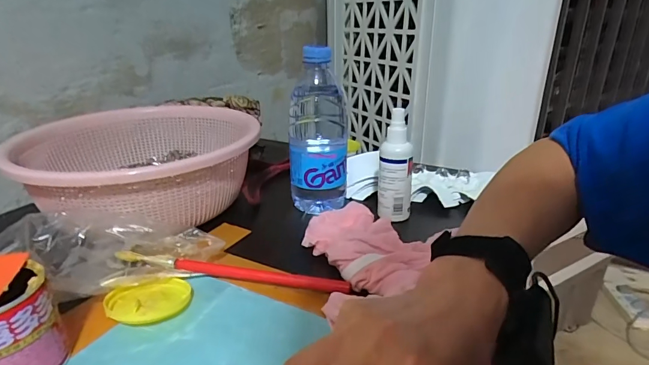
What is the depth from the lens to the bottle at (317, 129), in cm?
48.0
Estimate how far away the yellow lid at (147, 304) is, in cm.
33.8
